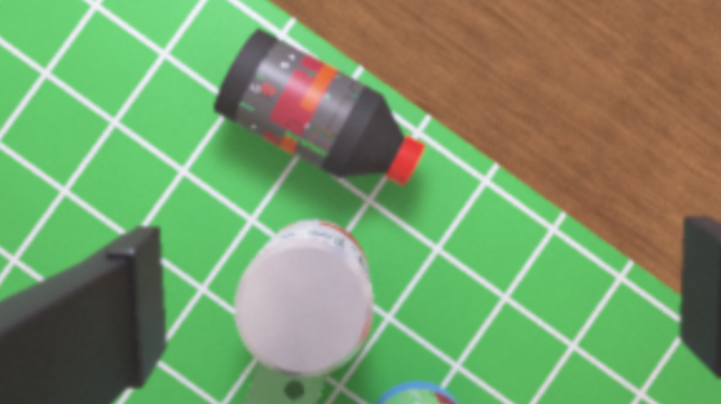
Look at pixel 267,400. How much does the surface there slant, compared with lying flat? around 0 deg
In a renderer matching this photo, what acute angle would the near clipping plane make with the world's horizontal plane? around 4 deg
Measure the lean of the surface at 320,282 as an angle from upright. around 90 deg
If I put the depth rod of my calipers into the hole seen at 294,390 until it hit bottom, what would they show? around 0.9 centimetres
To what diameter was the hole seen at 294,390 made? around 1.2 centimetres
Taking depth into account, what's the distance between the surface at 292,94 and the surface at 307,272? around 11.0 centimetres
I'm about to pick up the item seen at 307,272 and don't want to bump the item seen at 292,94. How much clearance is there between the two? around 3.1 centimetres
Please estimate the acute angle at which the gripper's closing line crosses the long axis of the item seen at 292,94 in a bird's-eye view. around 29 deg
